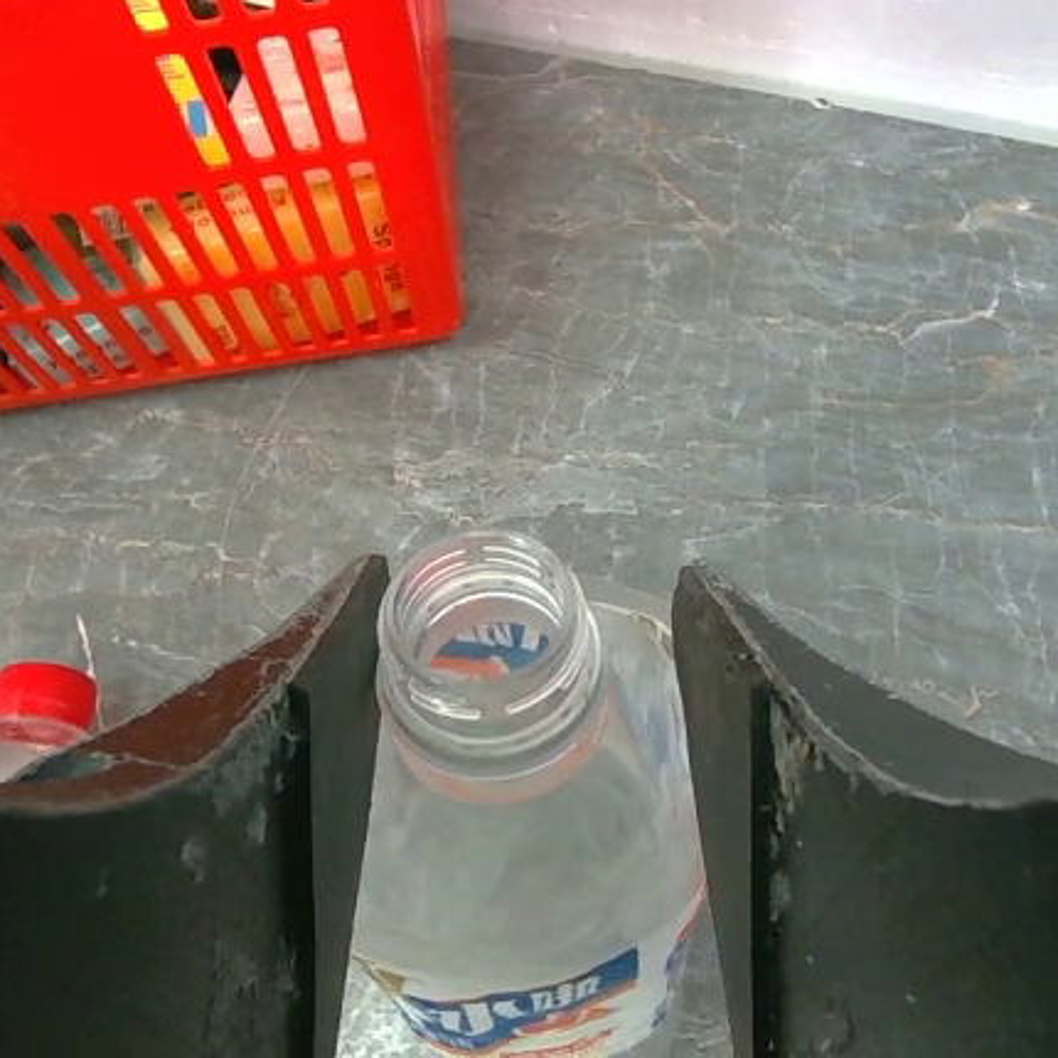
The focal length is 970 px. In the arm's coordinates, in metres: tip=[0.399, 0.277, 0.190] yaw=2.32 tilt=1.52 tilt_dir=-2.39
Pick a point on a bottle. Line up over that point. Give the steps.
Bottle: pixel (535, 886)
Spot straight below the gripper: (534, 597)
Offset right in the image ≈ -0.004 m
Offset up in the image ≈ -0.038 m
Image right, in the arm's axes = (cos(yaw), sin(yaw)) = (cos(2.32), sin(2.32)) = (-0.681, 0.732)
Image up, in the arm's axes = (-sin(yaw), cos(yaw)) = (-0.732, -0.681)
Move = offset right · image right + offset up · image up = -0.004 · (-0.681, 0.732) + (-0.038) · (-0.732, -0.681) = (0.031, 0.023) m
Goal = tip + move = (0.399, 0.277) + (0.031, 0.023) = (0.430, 0.300) m
Distance to move = √(0.031² + 0.023²) = 0.039 m
Already lined up (within 0.02 m)? 0.039 ≥ 0.02, so no
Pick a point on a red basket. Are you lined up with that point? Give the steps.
Red basket: pixel (65, 173)
Spot straight below the gripper: (534, 597)
Offset right in the image ≈ -0.154 m
Offset up in the image ≈ 0.184 m
Image right, in the arm's axes = (cos(yaw), sin(yaw)) = (cos(2.32), sin(2.32)) = (-0.681, 0.732)
Image up, in the arm's axes = (-sin(yaw), cos(yaw)) = (-0.732, -0.681)
Move = offset right · image right + offset up · image up = -0.154 · (-0.681, 0.732) + 0.184 · (-0.732, -0.681) = (-0.030, -0.238) m
Goal = tip + move = (0.399, 0.277) + (-0.030, -0.238) = (0.369, 0.039) m
Distance to move = √((-0.030)² + (-0.238)²) = 0.240 m
Lined up (within 0.02 m)? 0.240 ≥ 0.02, so no
